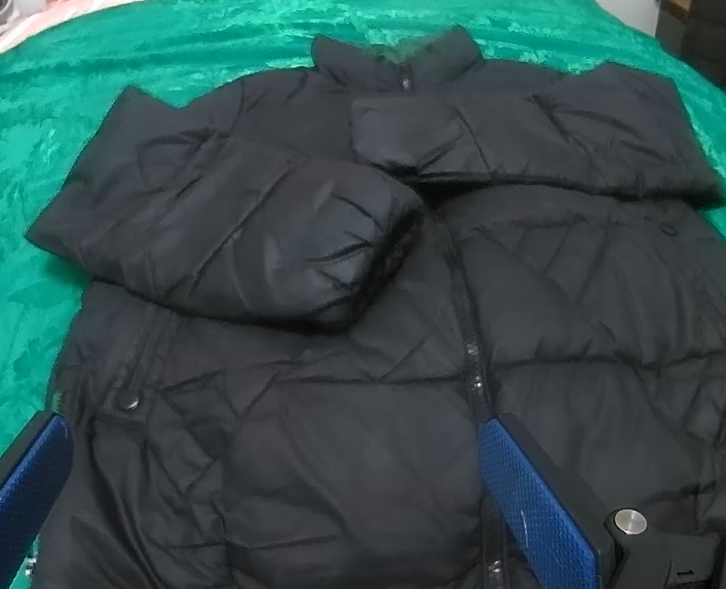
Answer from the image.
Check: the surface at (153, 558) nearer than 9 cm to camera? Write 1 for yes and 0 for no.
0
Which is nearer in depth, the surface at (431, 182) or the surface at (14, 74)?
the surface at (431, 182)
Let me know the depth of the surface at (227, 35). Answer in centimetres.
about 65.0 cm
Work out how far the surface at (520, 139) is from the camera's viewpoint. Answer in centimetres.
about 36.5 cm
